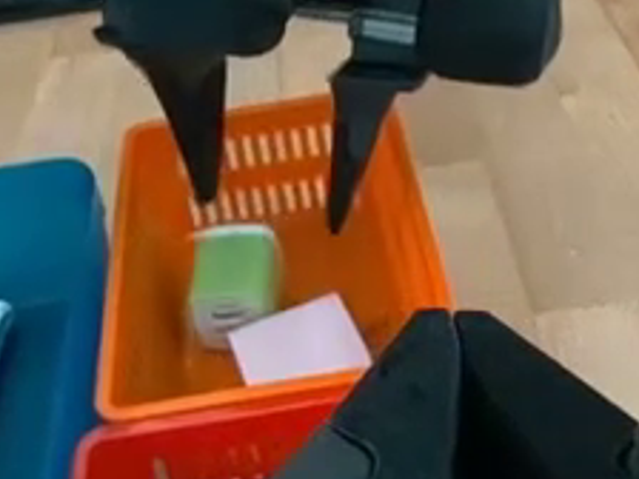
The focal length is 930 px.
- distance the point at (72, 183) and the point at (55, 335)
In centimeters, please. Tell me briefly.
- I get 6.3 cm.
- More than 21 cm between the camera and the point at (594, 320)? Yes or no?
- yes
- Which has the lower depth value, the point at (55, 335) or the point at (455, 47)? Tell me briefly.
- The point at (455, 47) is closest.
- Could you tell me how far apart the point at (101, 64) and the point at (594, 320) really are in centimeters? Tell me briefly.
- Looks like 32.6 cm.
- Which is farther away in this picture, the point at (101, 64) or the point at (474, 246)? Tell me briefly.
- The point at (101, 64) is further.
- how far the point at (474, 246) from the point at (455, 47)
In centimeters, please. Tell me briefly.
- Approximately 13.1 cm.
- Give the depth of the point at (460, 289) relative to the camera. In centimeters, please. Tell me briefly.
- Approximately 37.1 cm.
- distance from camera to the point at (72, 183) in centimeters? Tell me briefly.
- That's 35.9 cm.
